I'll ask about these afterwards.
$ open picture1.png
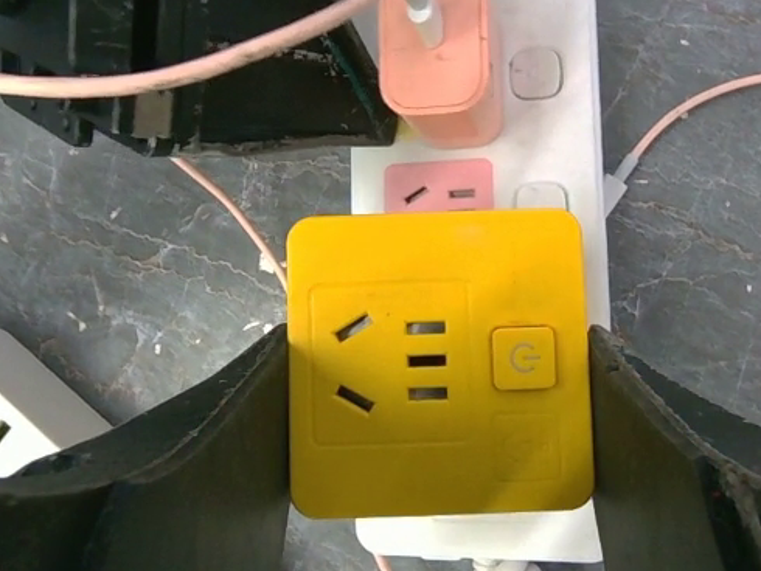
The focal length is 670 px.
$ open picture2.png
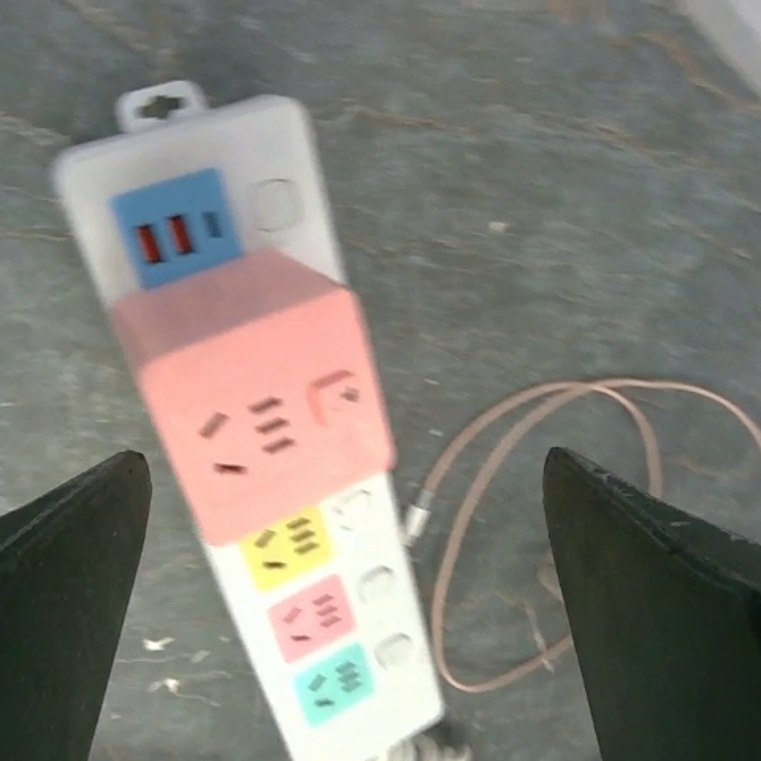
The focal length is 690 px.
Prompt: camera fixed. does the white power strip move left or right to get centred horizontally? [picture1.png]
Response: left

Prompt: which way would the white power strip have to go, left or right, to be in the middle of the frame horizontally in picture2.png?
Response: right

